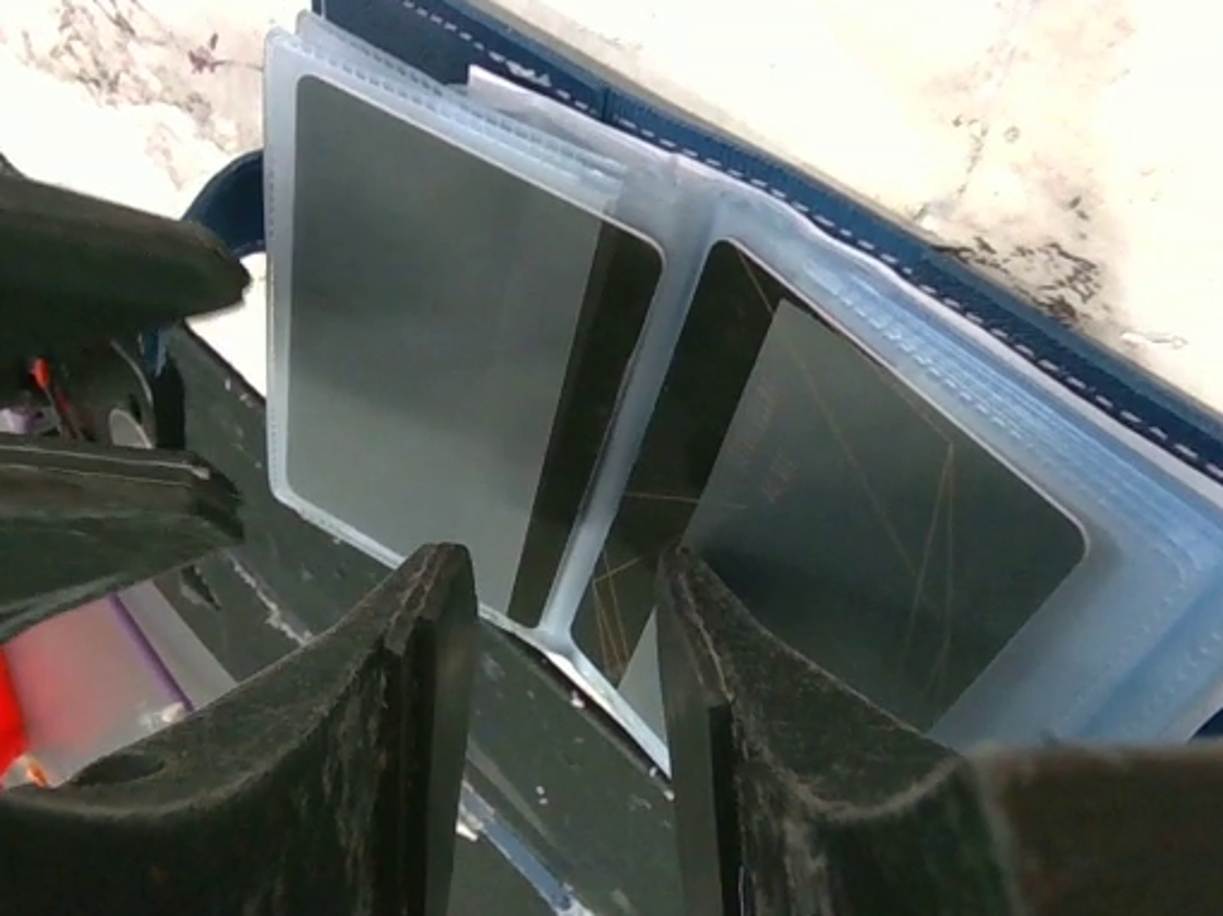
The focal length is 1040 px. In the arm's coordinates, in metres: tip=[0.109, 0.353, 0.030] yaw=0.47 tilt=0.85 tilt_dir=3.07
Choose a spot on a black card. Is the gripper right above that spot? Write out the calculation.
Black card: at (888, 545)
Going straight down, the gripper lands at: (617, 538)
Offset right in the image ≈ 0.043 m
Offset up in the image ≈ 0.018 m
Image right, in the arm's axes = (cos(yaw), sin(yaw)) = (cos(0.47), sin(0.47)) = (0.892, 0.453)
Image up, in the arm's axes = (-sin(yaw), cos(yaw)) = (-0.453, 0.892)
Move = offset right × image right + offset up × image up = 0.043 × (0.892, 0.453) + 0.018 × (-0.453, 0.892) = (0.030, 0.036) m
New position = tip + move = (0.109, 0.353) + (0.030, 0.036) = (0.139, 0.389) m
Length of the move = √(0.030² + 0.036²) = 0.047 m
Lined up (within 0.02 m)? 0.047 ≥ 0.02, so no
